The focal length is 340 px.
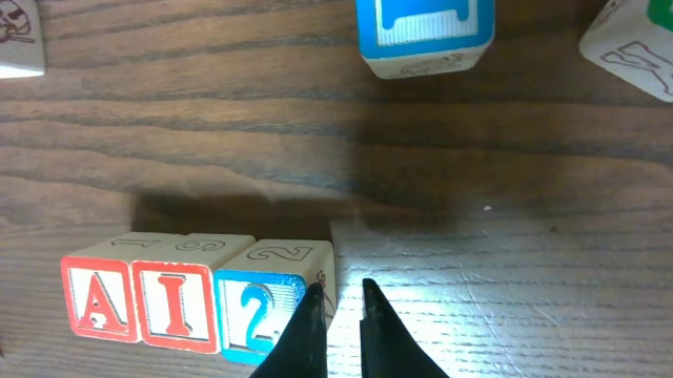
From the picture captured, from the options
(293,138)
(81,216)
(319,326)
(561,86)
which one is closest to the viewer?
(319,326)

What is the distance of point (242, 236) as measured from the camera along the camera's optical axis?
5.05 inches

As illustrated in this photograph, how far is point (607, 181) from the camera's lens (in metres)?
0.099

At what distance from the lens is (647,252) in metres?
0.099

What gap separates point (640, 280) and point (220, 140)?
144 millimetres

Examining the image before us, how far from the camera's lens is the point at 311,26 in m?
0.112

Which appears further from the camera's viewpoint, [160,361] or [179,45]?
[160,361]

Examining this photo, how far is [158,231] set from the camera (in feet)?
0.460

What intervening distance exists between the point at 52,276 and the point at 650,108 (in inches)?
9.38

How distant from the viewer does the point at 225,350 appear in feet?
0.342

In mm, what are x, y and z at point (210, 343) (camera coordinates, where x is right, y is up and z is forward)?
(-38, -49, 105)

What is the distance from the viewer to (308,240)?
124 millimetres

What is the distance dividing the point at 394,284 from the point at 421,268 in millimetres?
11

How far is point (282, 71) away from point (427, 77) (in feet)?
0.159

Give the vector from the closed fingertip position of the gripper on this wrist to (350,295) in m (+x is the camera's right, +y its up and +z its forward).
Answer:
(0.007, -0.004, 0.029)

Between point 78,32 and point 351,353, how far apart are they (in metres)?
0.165

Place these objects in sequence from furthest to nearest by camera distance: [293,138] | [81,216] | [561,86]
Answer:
[81,216]
[293,138]
[561,86]

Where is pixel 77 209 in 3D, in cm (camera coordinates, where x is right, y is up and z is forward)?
(-11.3, -1.0, 14.9)

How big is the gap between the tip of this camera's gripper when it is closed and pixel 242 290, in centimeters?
2.8

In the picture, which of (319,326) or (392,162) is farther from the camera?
(392,162)

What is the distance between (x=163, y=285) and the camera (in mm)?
107

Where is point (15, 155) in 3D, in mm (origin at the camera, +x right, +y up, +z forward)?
(-144, 14, 153)

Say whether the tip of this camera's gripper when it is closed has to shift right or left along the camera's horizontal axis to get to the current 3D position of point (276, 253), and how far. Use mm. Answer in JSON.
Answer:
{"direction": "left", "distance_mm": 19}

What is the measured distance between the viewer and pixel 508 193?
0.348ft

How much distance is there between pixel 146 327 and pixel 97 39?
111 millimetres

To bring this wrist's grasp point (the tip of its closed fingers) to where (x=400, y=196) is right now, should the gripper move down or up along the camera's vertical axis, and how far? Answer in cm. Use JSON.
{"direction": "up", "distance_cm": 3.2}

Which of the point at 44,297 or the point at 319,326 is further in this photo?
the point at 44,297
